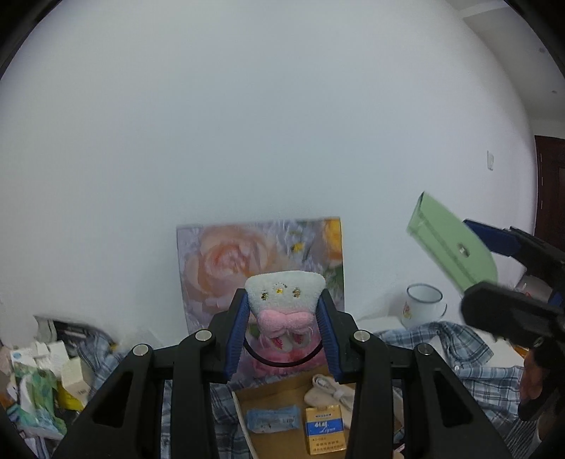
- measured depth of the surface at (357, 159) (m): 0.432
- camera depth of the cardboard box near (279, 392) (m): 0.301
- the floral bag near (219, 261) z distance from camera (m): 0.350
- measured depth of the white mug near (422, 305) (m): 0.425
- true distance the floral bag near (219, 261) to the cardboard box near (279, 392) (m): 0.246
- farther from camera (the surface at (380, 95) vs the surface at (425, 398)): surface at (380, 95)
